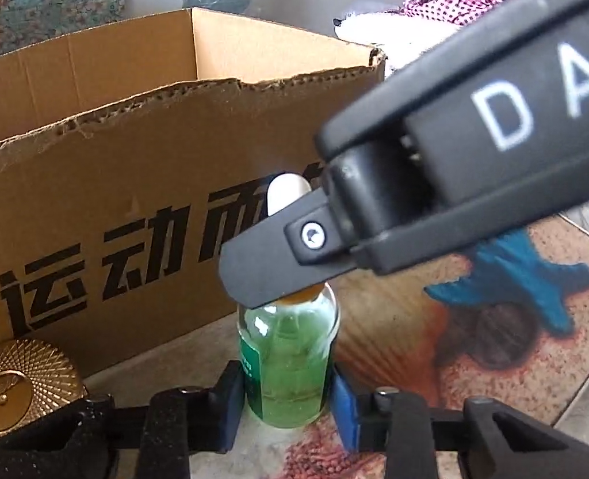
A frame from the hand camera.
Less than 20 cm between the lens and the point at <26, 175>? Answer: Yes.
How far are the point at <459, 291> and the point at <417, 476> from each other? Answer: Just about 17.1 cm.
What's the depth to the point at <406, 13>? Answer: The point at <406, 13> sits about 58.3 cm away.
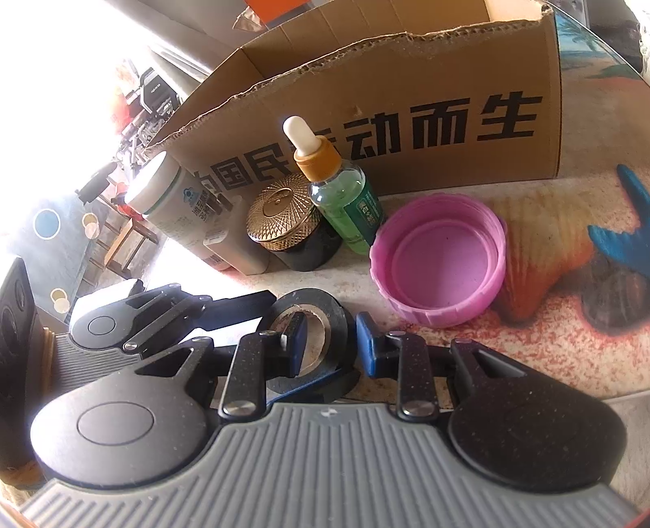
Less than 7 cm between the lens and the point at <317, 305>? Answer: No.
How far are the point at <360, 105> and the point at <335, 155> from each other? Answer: Just about 3.3 cm.
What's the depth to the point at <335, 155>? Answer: The point at <335, 155> sits about 14.9 cm away.
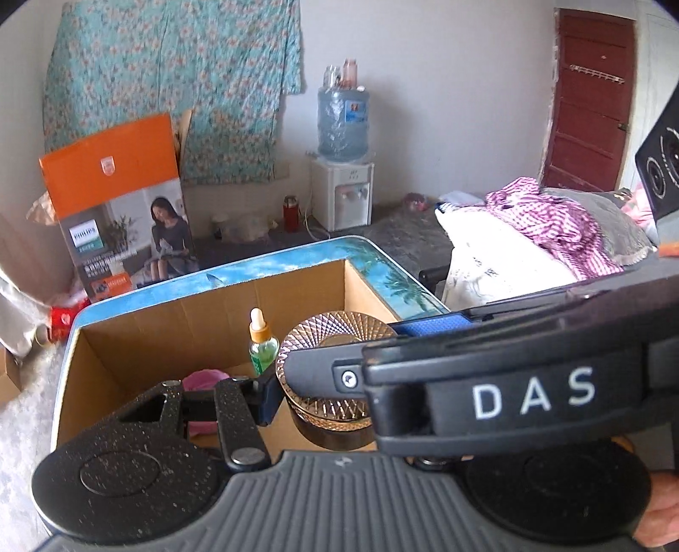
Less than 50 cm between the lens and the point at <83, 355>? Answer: Yes.
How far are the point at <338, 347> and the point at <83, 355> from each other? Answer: Just about 30.0 cm.
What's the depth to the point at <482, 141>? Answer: The point at <482, 141> sits about 197.3 cm away.
